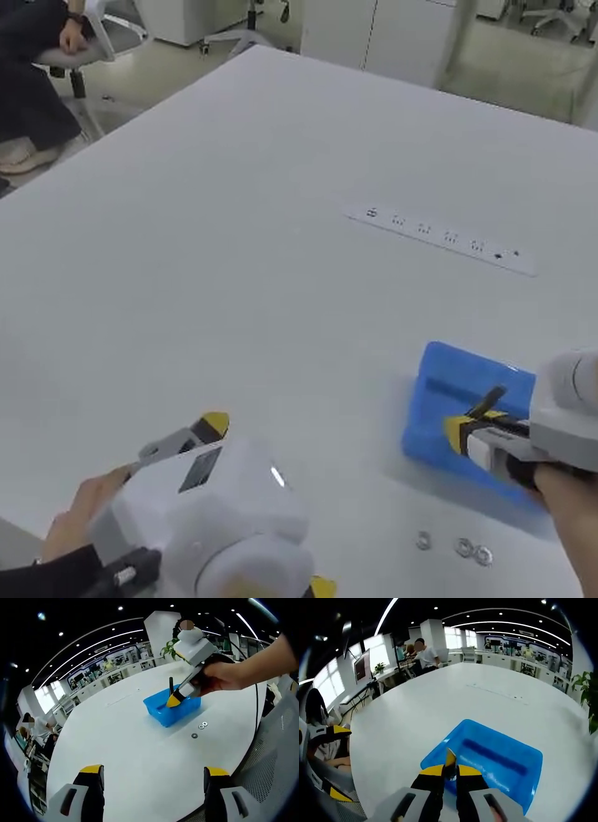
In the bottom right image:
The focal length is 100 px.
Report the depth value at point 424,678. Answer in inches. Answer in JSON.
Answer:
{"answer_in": 24.9}
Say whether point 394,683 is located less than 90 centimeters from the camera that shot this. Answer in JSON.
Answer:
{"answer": false}
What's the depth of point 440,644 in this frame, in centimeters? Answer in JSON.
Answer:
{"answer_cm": 321.2}
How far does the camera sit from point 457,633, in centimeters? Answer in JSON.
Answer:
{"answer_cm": 402.5}
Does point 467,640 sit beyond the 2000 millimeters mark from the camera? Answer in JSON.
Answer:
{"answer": true}
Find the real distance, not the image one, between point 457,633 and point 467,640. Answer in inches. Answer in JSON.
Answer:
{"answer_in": 31.7}
